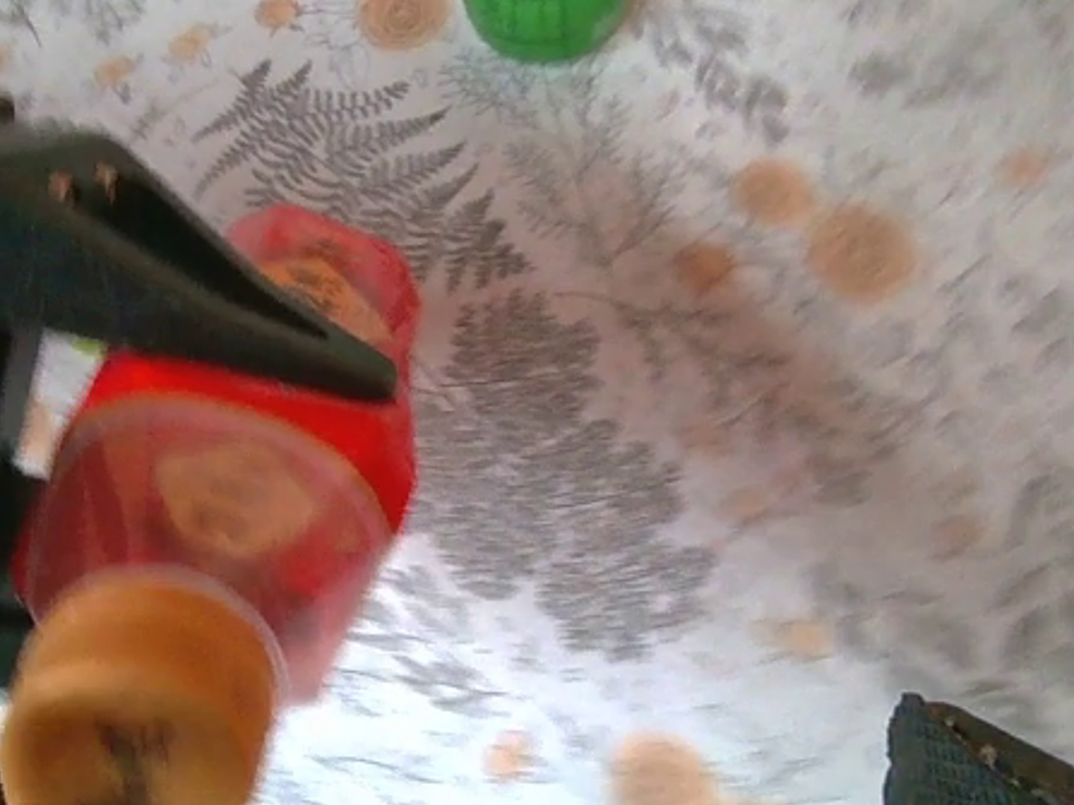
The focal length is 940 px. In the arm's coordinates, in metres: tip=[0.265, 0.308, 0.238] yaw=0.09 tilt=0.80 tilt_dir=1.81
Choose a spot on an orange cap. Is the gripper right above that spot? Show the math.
Orange cap: pixel (138, 724)
Going straight down, the gripper lands at: (540, 754)
Error right in the picture ≈ -0.034 m
Error up in the picture ≈ 0.004 m
Picture right, in the arm's axes = (cos(yaw), sin(yaw)) = (cos(0.09), sin(0.09)) = (0.996, 0.090)
Picture up, in the arm's axes = (-sin(yaw), cos(yaw)) = (-0.090, 0.996)
Move = error right × picture right + error up × picture up = -0.034 × (0.996, 0.090) + 0.004 × (-0.090, 0.996) = (-0.034, 0.001) m
New position = tip + move = (0.265, 0.308) + (-0.034, 0.001) = (0.231, 0.309) m
Length of the move = √((-0.034)² + 0.001²) = 0.034 m
Lined up (within 0.02 m)? 0.034 ≥ 0.02, so no
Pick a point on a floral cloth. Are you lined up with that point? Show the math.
Floral cloth: pixel (806, 342)
Going straight down, the gripper lands at: (540, 754)
Error right in the picture ≈ 0.102 m
Error up in the picture ≈ 0.140 m
Picture right, in the arm's axes = (cos(yaw), sin(yaw)) = (cos(0.09), sin(0.09)) = (0.996, 0.090)
Picture up, in the arm's axes = (-sin(yaw), cos(yaw)) = (-0.090, 0.996)
Move = error right × picture right + error up × picture up = 0.102 × (0.996, 0.090) + 0.140 × (-0.090, 0.996) = (0.089, 0.149) m
New position = tip + move = (0.265, 0.308) + (0.089, 0.149) = (0.354, 0.457) m
Length of the move = √(0.089² + 0.149²) = 0.174 m
Lined up (within 0.02 m)? 0.174 ≥ 0.02, so no
